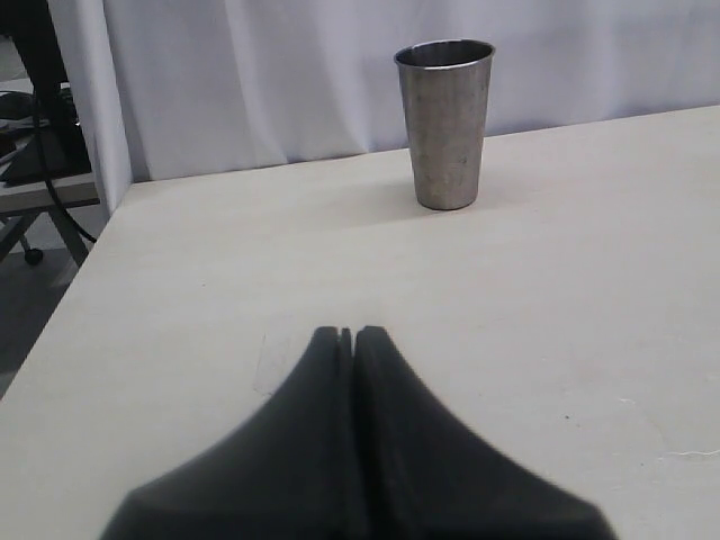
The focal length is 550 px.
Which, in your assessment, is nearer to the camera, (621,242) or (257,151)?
(621,242)

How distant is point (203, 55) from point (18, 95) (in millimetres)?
738

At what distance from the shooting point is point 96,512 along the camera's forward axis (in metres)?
0.31

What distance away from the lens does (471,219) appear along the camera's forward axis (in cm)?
52.4

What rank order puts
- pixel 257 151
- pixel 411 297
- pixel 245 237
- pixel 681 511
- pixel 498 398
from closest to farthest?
pixel 681 511 → pixel 498 398 → pixel 411 297 → pixel 245 237 → pixel 257 151

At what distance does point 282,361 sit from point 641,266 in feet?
0.94

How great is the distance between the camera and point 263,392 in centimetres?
37.0

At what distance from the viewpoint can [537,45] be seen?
0.64 meters

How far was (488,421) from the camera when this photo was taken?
0.33 meters

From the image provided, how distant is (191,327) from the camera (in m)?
0.44

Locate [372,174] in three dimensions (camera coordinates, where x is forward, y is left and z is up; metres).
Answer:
(0.635, -0.017, 0.080)

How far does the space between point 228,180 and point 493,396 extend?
1.455 feet

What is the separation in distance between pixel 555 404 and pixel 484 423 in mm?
45

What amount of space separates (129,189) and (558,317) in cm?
53.0

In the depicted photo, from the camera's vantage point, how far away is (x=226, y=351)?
41.0 cm

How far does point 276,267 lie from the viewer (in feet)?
1.64

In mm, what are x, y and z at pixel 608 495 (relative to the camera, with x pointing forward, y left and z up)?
(283, -126, -127)

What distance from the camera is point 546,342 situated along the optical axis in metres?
0.38

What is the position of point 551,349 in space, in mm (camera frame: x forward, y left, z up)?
(372, -129, -70)

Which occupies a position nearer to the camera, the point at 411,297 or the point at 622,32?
the point at 411,297

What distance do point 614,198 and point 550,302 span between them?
171 millimetres

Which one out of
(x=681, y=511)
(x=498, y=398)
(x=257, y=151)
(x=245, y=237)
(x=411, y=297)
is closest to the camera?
(x=681, y=511)

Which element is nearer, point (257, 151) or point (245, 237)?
point (245, 237)
